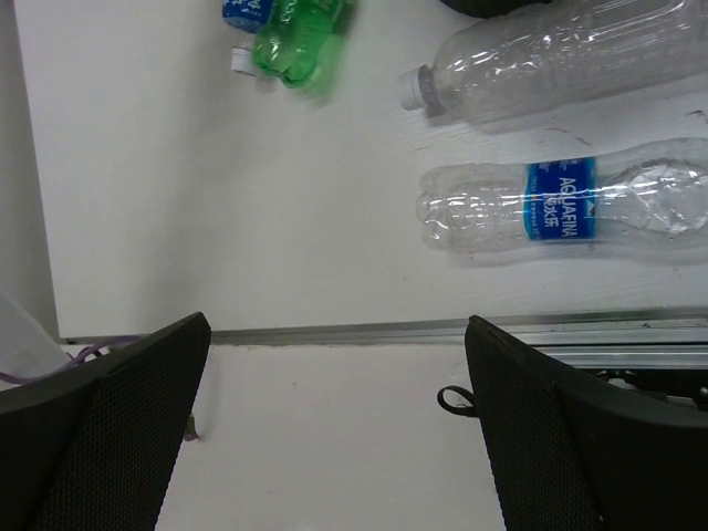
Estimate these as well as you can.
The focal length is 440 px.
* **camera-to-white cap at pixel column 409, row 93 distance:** 0.347 m.
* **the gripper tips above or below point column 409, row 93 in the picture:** Below.
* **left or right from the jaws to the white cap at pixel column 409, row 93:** Right.
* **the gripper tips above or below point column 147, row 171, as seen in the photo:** Below.
